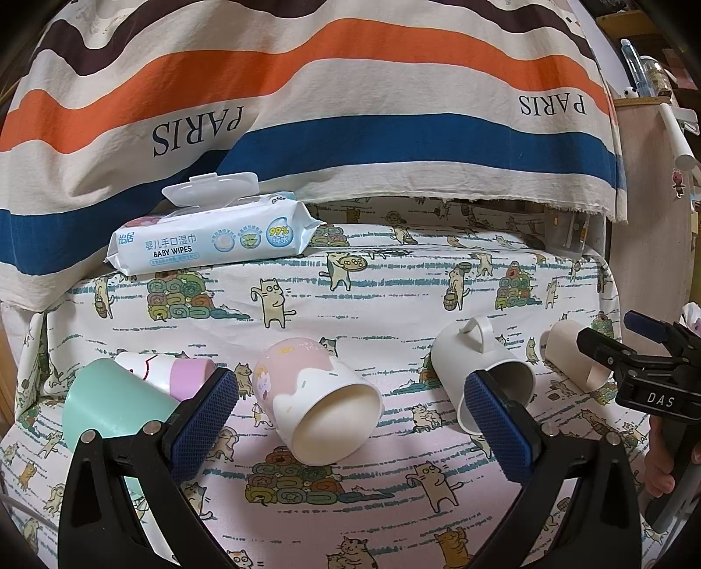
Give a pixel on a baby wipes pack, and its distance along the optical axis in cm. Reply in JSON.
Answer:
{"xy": [215, 234], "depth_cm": 21.0}

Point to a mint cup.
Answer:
(112, 405)

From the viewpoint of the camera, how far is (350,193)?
0.322 meters

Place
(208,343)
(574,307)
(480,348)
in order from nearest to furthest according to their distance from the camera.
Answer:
(480,348)
(208,343)
(574,307)

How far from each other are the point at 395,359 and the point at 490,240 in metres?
0.254

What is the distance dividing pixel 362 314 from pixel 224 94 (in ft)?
0.963

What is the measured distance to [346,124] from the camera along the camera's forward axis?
27.5 centimetres

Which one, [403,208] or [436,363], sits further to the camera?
[403,208]

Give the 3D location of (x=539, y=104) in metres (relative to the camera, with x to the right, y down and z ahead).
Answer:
(0.299, -0.294, 0.264)

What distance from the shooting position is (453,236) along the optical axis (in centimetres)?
37.2

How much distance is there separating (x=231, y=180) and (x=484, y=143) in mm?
307

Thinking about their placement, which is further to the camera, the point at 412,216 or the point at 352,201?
the point at 412,216

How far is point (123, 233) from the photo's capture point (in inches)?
7.23

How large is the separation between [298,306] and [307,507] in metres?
0.180

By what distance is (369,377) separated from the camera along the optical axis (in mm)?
297

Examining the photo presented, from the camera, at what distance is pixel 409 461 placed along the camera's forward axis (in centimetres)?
19.1

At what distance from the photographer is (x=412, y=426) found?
0.234 m

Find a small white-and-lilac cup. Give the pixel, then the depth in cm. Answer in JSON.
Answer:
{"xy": [169, 370], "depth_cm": 20.2}

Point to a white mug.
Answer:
(480, 366)

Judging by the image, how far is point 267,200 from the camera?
0.778 feet

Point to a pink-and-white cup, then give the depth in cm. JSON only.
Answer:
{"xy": [313, 396], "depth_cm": 16.8}

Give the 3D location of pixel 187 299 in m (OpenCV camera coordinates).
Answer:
(-0.159, 0.007, 0.232)
